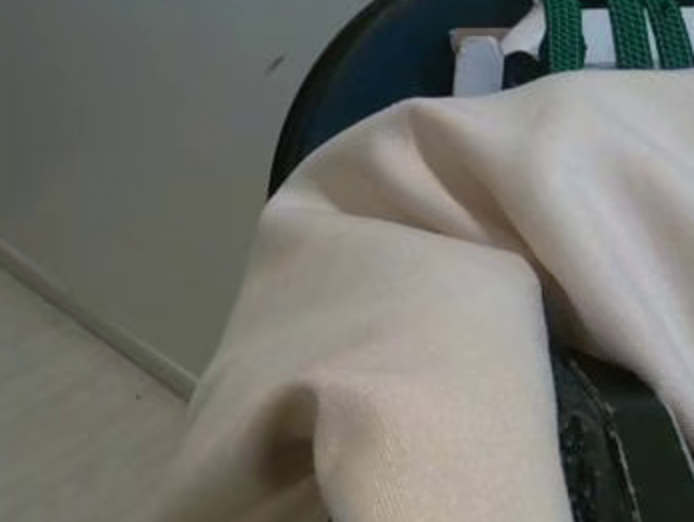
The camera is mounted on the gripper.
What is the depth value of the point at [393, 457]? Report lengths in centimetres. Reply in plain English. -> Its depth is about 6.1 centimeters.
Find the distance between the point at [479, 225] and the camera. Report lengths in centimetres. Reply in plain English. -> Approximately 9.8 centimeters.
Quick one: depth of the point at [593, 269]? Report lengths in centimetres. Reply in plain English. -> It's roughly 8.1 centimeters from the lens.
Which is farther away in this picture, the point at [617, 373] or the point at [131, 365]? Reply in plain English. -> It would be the point at [131, 365].
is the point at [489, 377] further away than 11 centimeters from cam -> nope
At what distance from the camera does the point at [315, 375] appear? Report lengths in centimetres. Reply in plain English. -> It's roughly 7.3 centimeters from the lens.
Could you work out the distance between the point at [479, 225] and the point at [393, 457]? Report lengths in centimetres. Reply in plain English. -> It's about 4.3 centimeters.
